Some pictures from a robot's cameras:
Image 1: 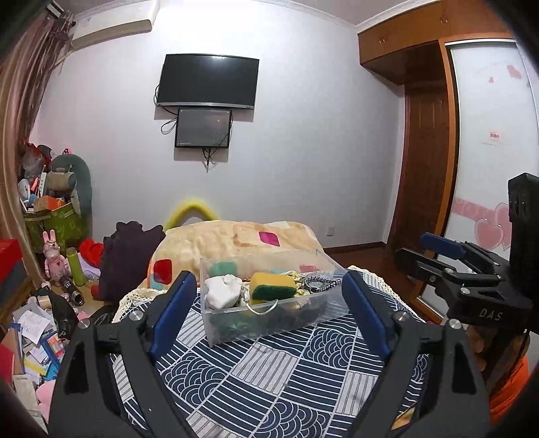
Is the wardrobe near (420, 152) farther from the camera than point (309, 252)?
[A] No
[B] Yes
B
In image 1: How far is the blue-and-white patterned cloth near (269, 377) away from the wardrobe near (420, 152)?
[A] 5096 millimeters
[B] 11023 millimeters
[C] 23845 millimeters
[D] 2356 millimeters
D
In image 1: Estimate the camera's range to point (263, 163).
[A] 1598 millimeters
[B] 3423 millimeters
A
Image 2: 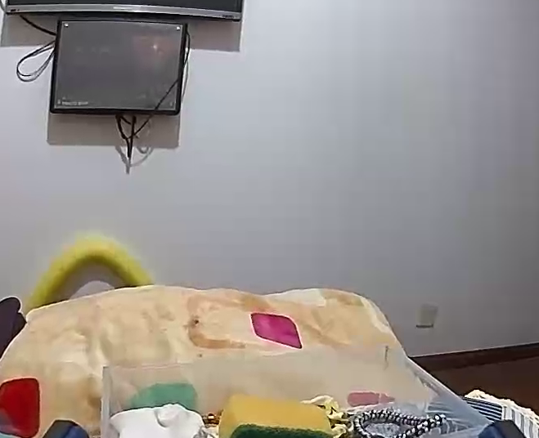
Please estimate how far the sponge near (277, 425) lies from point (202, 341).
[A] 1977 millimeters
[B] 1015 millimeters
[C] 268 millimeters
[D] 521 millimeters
D
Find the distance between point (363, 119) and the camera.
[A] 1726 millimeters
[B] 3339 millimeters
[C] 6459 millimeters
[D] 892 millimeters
A
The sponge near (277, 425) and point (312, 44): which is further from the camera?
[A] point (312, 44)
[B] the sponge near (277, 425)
A
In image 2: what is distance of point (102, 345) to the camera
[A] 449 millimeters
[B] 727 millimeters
B
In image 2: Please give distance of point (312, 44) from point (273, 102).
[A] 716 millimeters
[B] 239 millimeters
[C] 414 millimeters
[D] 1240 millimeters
B
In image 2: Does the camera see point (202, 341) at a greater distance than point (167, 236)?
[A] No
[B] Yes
A
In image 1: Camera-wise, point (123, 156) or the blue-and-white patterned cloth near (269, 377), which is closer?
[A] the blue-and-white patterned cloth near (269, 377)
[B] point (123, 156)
A
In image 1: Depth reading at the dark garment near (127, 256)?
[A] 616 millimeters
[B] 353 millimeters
A
